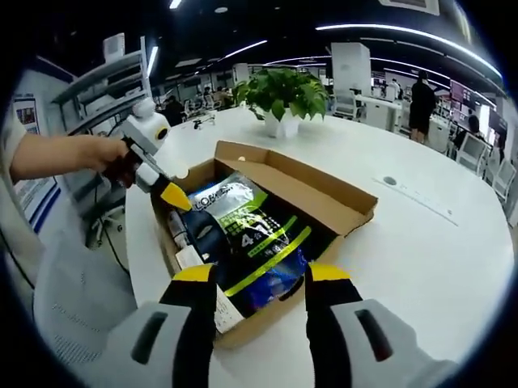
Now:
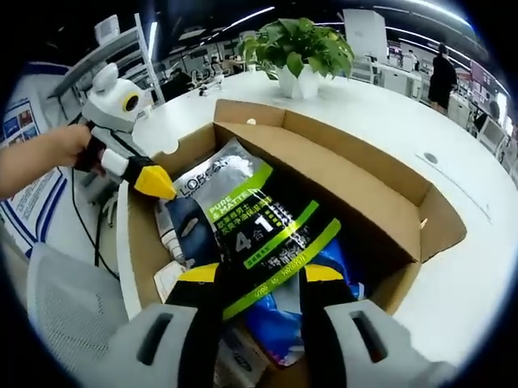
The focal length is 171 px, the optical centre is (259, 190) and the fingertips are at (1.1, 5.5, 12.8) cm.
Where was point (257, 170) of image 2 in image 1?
[256, 195]
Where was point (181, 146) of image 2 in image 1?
[190, 173]
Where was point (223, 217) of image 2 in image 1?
[232, 224]
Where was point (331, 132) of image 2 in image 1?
[303, 167]
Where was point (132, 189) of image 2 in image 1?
[157, 198]
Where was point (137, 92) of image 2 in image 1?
[166, 126]
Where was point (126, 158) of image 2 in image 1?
[158, 173]
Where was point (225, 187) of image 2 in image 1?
[232, 205]
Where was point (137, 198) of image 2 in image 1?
[158, 206]
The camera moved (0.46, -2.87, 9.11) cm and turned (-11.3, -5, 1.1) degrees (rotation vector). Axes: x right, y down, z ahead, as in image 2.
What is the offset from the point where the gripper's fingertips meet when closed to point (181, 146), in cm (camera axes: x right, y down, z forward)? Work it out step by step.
Match in image 1: (190, 173)
Lens distortion: too large to triangulate
Estimated depth: about 23.0 cm
Right of the camera: about -11.6 cm
Down from the camera: about -6.6 cm
Offset = (right, down, depth) - fingertips = (-11.6, -6.6, 23.0) - (1.1, 5.5, 12.8) = (-12.7, -12.1, 10.2) cm
Between the fingers? no
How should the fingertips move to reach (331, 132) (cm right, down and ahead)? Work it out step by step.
Match in image 1: (303, 167)
Lens distortion: too large to triangulate
Estimated depth: about 25.1 cm
Right of the camera: about 11.8 cm
Down from the camera: about -9.7 cm
Offset = (right, down, depth) - fingertips = (11.8, -9.7, 25.1) - (1.1, 5.5, 12.8) = (10.7, -15.2, 12.3) cm
Between the fingers? no
